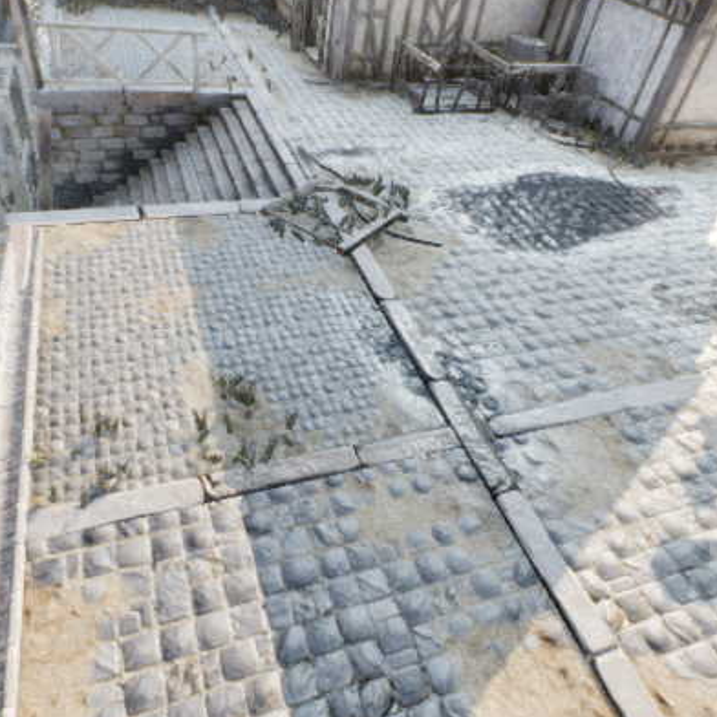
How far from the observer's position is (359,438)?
19.0 ft

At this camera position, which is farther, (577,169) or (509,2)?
(509,2)

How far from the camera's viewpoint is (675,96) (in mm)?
11260

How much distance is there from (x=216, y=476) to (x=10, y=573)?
1.66 meters

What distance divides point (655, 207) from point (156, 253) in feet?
28.0

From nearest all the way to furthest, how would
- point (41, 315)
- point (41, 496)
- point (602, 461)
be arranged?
point (41, 496)
point (602, 461)
point (41, 315)

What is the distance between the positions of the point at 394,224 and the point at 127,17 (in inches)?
433

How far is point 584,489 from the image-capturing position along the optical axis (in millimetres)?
5699

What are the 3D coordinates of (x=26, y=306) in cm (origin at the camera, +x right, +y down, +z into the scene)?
(-368, -59, 635)

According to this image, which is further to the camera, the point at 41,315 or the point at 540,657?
the point at 41,315

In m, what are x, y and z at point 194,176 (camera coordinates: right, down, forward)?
(-3.21, -3.58, 11.17)

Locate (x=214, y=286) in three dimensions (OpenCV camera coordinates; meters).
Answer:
(-1.79, -0.91, 7.17)

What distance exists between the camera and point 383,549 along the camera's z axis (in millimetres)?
4950

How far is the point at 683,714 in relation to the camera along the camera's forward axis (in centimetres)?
439

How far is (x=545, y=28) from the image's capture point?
1377 centimetres

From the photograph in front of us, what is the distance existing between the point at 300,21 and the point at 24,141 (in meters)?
7.31

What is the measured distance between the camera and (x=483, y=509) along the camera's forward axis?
5.38 meters

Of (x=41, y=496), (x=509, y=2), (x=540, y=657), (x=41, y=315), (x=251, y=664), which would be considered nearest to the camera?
(x=251, y=664)

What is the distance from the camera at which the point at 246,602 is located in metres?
4.48

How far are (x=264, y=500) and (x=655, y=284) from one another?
658 cm

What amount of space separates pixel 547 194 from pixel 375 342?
5331 mm

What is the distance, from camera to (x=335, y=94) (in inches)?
489

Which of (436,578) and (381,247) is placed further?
(381,247)
